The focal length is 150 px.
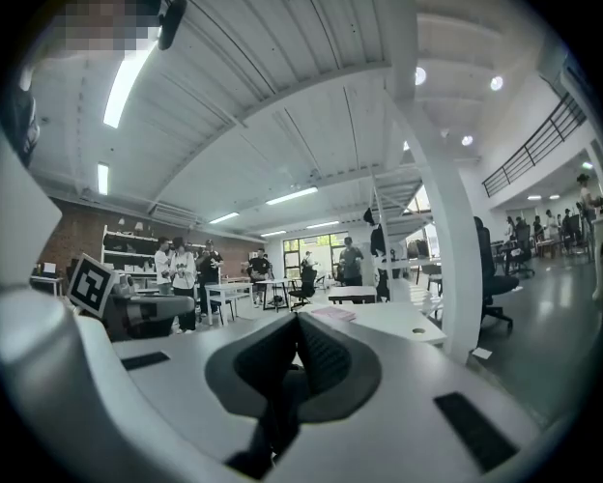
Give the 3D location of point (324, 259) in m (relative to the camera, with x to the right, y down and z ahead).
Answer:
(0.841, 0.664, 5.306)

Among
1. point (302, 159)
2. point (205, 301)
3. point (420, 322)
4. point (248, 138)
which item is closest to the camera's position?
point (420, 322)

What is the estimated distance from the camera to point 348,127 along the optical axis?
1682mm

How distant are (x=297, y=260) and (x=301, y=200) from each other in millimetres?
2385

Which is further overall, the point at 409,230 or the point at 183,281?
the point at 183,281

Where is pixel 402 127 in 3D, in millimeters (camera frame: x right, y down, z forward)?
(1021, -1157, 1060)

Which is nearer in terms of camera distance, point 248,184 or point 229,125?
point 229,125

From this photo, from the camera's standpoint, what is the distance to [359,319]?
2.459ft

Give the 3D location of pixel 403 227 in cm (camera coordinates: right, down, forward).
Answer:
(122.6, -16.8, 153.6)

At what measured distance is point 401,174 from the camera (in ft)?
3.913

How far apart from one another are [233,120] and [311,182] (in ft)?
6.829

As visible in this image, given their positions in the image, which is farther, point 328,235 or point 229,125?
point 328,235

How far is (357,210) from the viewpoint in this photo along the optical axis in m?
4.445

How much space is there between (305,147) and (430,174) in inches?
72.05

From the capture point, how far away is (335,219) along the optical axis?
5.077 m

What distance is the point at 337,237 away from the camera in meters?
5.291

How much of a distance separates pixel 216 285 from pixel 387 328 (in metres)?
3.011

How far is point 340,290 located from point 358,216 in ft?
11.854

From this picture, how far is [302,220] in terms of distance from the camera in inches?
193.20

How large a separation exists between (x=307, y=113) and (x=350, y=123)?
60.7 cm

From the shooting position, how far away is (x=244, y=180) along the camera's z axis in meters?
2.810

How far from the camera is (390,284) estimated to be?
1088 mm

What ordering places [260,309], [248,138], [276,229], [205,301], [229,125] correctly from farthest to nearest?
[276,229], [260,309], [205,301], [248,138], [229,125]
